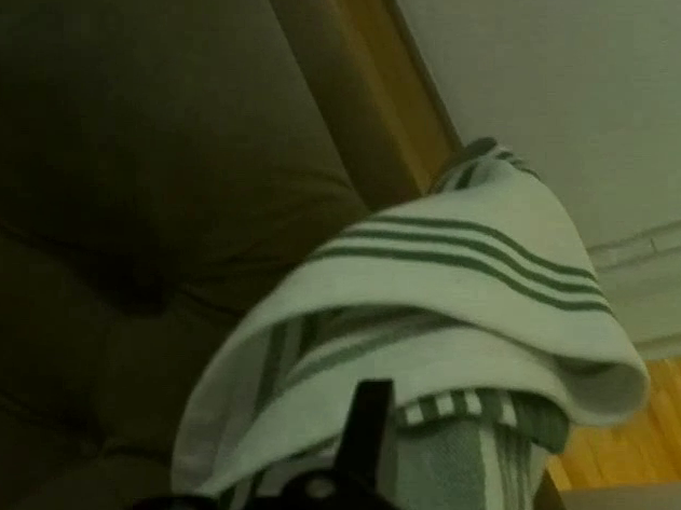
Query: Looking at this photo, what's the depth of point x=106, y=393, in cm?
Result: 40.9 cm
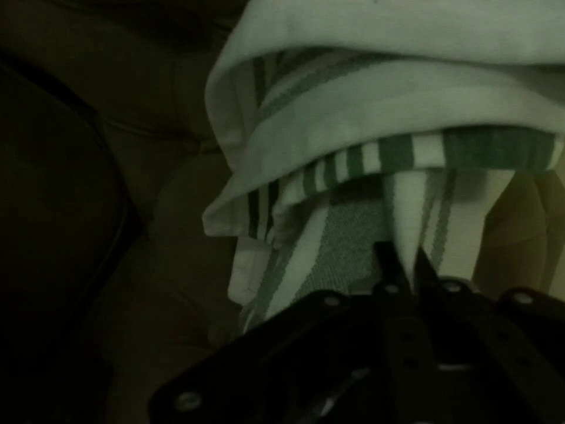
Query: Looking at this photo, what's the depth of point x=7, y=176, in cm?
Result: 33.7 cm
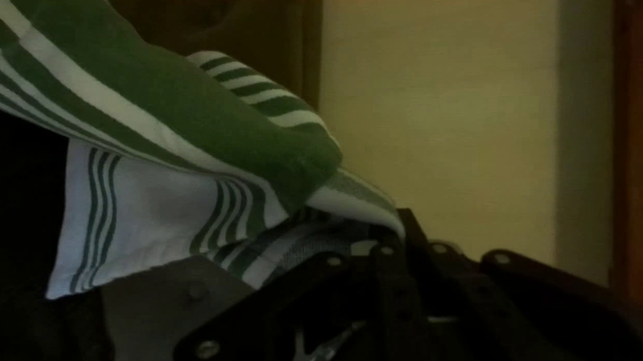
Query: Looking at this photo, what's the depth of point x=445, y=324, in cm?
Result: 9.3 cm
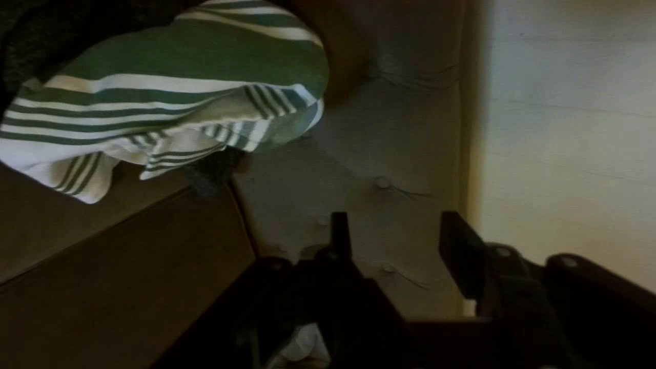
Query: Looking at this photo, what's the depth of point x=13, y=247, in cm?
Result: 41.1 cm
